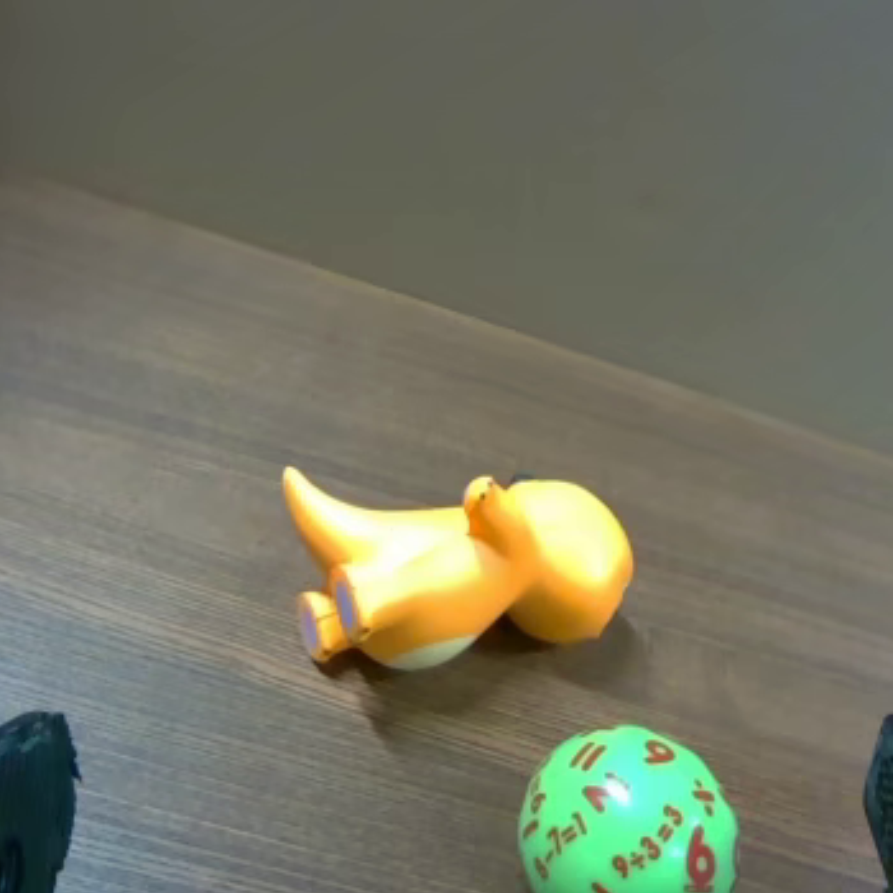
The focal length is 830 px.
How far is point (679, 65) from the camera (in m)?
0.522
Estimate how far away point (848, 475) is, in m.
0.591
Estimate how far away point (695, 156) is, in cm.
54.9
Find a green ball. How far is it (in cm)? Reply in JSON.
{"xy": [623, 812], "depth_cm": 22.8}
